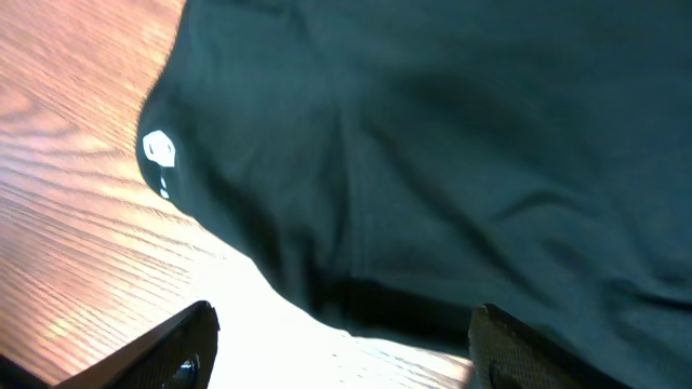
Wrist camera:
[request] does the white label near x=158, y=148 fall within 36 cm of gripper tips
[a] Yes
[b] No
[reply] [a] Yes
